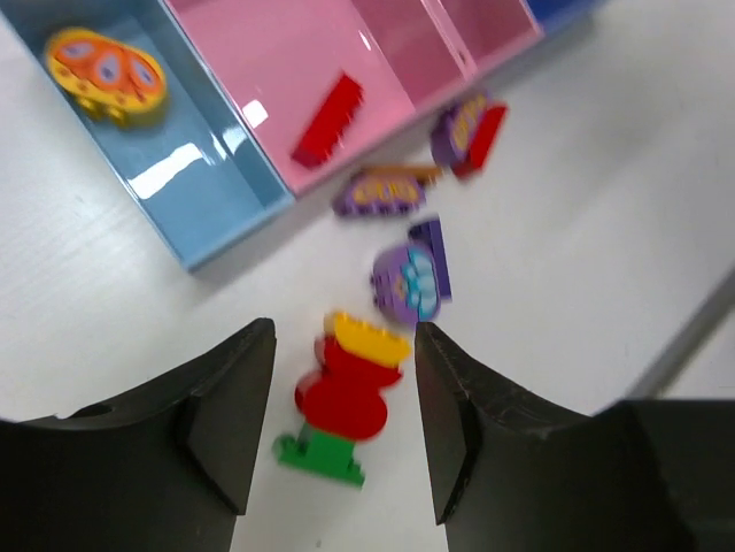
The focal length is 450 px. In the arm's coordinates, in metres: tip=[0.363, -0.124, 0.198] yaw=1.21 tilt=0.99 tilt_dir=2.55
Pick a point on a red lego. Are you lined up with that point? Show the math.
Red lego: pixel (335, 114)
Where the gripper would land, going straight down: (267, 320)
Offset right in the picture ≈ 0.039 m
Offset up in the picture ≈ 0.143 m
Picture right, in the arm's axes = (cos(yaw), sin(yaw)) = (cos(1.21), sin(1.21)) = (0.353, 0.936)
Picture up, in the arm's axes = (-sin(yaw), cos(yaw)) = (-0.936, 0.353)
Move = offset right * picture right + offset up * picture up = 0.039 * (0.353, 0.936) + 0.143 * (-0.936, 0.353) = (-0.120, 0.087) m
New position = tip + move = (0.363, -0.124) + (-0.120, 0.087) = (0.243, -0.037) m
Length of the move = sqrt((-0.120)^2 + 0.087^2) = 0.148 m
Lined up (within 0.02 m)? 0.148 >= 0.02, so no
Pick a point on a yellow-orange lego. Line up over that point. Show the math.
Yellow-orange lego: pixel (113, 79)
Where the gripper would land, going straight down: (267, 320)
Offset right in the picture ≈ -0.099 m
Offset up in the picture ≈ 0.144 m
Picture right, in the arm's axes = (cos(yaw), sin(yaw)) = (cos(1.21), sin(1.21)) = (0.353, 0.936)
Picture up, in the arm's axes = (-sin(yaw), cos(yaw)) = (-0.936, 0.353)
Move = offset right * picture right + offset up * picture up = -0.099 * (0.353, 0.936) + 0.144 * (-0.936, 0.353) = (-0.170, -0.042) m
New position = tip + move = (0.363, -0.124) + (-0.170, -0.042) = (0.193, -0.166) m
Length of the move = sqrt((-0.170)^2 + (-0.042)^2) = 0.175 m
Lined up before moving (within 0.02 m)? 0.175 >= 0.02, so no
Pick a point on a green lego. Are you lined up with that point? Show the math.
Green lego: pixel (323, 453)
Where the gripper would land, going straight down: (267, 320)
Offset right in the picture ≈ 0.034 m
Offset up in the picture ≈ -0.090 m
Picture right, in the arm's axes = (cos(yaw), sin(yaw)) = (cos(1.21), sin(1.21)) = (0.353, 0.936)
Picture up, in the arm's axes = (-sin(yaw), cos(yaw)) = (-0.936, 0.353)
Move = offset right * picture right + offset up * picture up = 0.034 * (0.353, 0.936) + (-0.090) * (-0.936, 0.353) = (0.096, 0.000) m
New position = tip + move = (0.363, -0.124) + (0.096, 0.000) = (0.459, -0.124) m
Length of the move = sqrt(0.096^2 + 0.000^2) = 0.096 m
Lined up (within 0.02 m)? 0.096 >= 0.02, so no
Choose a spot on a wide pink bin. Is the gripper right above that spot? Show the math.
Wide pink bin: pixel (277, 54)
Where the gripper would land, going straight down: (267, 320)
Offset right in the picture ≈ 0.003 m
Offset up in the picture ≈ 0.197 m
Picture right, in the arm's axes = (cos(yaw), sin(yaw)) = (cos(1.21), sin(1.21)) = (0.353, 0.936)
Picture up, in the arm's axes = (-sin(yaw), cos(yaw)) = (-0.936, 0.353)
Move = offset right * picture right + offset up * picture up = 0.003 * (0.353, 0.936) + 0.197 * (-0.936, 0.353) = (-0.183, 0.072) m
New position = tip + move = (0.363, -0.124) + (-0.183, 0.072) = (0.180, -0.052) m
Length of the move = sqrt((-0.183)^2 + 0.072^2) = 0.197 m
Lined up (within 0.02 m)? 0.197 >= 0.02, so no
